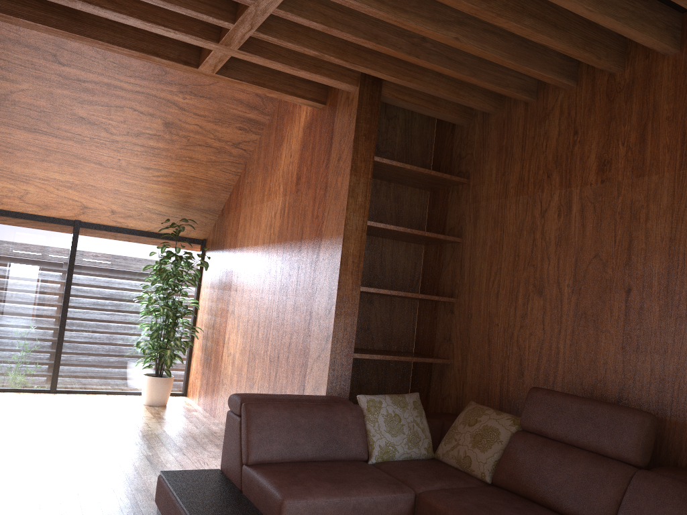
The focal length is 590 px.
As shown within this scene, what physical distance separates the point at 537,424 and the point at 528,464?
194 mm

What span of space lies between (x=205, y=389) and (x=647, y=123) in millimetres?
4108

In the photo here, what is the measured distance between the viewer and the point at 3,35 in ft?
12.4

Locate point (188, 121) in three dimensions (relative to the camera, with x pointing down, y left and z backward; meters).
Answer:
(-1.09, 1.28, -4.61)

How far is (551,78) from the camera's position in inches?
119

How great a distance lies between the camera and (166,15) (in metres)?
2.90

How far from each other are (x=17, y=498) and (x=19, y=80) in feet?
9.13

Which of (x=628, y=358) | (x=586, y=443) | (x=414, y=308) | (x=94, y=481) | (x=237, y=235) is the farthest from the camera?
(x=237, y=235)

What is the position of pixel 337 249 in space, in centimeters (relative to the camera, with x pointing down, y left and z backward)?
(-6, 9, -336)

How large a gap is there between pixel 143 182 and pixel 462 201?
284cm

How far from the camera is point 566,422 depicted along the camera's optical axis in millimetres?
2561

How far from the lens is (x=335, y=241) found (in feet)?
11.1

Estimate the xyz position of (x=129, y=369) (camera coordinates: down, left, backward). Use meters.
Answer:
(1.03, 2.12, -5.62)

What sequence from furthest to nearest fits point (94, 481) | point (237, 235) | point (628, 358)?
point (237, 235) → point (94, 481) → point (628, 358)

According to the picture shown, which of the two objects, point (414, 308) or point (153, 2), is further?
point (414, 308)

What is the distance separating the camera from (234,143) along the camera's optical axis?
16.1 ft

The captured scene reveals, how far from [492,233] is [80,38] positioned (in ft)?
8.19

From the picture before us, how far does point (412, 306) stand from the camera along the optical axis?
4042mm

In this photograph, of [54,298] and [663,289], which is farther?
[54,298]

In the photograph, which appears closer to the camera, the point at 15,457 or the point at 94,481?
the point at 94,481

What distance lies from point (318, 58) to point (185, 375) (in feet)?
12.2

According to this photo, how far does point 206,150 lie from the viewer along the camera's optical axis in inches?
193

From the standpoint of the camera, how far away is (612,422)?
2.38 m
